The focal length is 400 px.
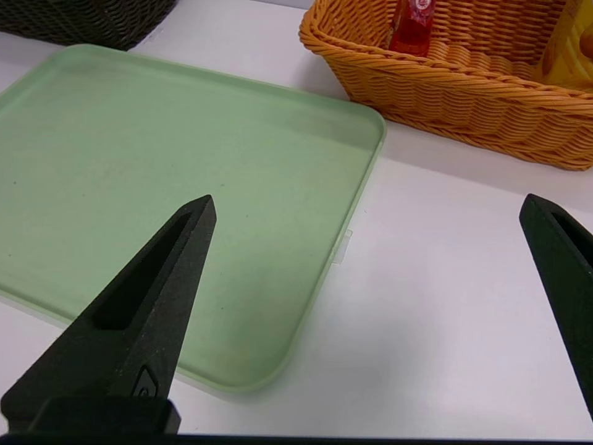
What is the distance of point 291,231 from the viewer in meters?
0.317

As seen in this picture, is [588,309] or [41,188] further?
[41,188]

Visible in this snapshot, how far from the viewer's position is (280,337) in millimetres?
267

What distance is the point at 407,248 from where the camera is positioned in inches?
11.85

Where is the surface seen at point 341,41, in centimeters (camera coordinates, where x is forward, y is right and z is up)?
(30.2, 3.5, 13.6)

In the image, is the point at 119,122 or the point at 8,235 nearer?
the point at 8,235

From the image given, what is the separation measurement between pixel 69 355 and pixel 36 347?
0.828ft

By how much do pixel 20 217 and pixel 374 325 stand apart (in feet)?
0.983

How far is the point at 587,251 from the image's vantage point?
9.5 centimetres

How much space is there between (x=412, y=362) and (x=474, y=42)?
33.6 centimetres

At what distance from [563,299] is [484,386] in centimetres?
16.9

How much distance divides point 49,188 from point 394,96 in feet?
1.010

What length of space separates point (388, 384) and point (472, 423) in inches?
2.09

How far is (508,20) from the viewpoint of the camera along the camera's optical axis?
379 millimetres

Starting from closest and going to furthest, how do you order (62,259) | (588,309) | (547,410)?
(588,309) < (547,410) < (62,259)

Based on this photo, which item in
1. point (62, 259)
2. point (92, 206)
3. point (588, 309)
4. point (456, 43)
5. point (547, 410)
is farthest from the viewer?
point (456, 43)

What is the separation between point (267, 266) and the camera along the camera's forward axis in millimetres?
301

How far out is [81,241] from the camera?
329 mm

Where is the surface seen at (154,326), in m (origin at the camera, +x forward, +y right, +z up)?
(0.085, -0.029, -0.021)

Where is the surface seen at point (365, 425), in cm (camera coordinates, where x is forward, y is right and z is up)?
(23.1, 4.1, -11.9)

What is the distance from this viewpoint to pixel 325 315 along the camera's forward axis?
0.275 meters

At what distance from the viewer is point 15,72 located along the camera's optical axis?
0.498 metres

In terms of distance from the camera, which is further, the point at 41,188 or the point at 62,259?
the point at 41,188
